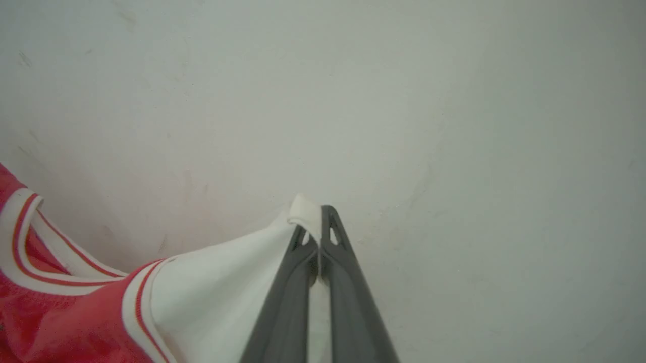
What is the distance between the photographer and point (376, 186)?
0.234 metres

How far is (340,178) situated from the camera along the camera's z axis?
0.233m

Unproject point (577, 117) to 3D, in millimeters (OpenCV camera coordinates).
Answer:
(227, -57, 209)

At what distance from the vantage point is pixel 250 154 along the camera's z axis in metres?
0.227

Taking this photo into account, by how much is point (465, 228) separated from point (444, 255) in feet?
0.117

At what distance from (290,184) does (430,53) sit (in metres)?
0.162

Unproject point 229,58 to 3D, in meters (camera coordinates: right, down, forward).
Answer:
(-0.074, -0.101, 0.202)

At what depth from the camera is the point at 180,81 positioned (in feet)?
0.680

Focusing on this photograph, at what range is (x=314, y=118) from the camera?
215mm

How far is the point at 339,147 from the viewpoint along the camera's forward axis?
22.3 centimetres

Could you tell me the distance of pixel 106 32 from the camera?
0.196 m

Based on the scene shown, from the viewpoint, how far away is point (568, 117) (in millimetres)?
209

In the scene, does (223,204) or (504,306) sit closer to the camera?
(223,204)

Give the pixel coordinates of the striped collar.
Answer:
(30, 262)

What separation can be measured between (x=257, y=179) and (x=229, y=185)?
0.090 ft

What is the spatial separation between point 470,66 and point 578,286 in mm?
285

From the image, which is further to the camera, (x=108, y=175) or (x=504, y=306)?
(x=504, y=306)

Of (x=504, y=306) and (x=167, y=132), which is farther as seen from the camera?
(x=504, y=306)
